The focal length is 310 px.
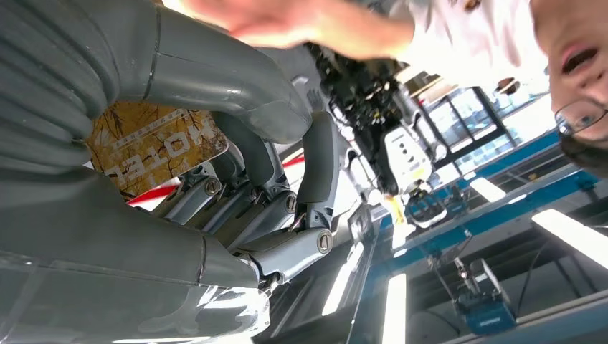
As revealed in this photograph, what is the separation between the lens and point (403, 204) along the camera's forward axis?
2.076 metres
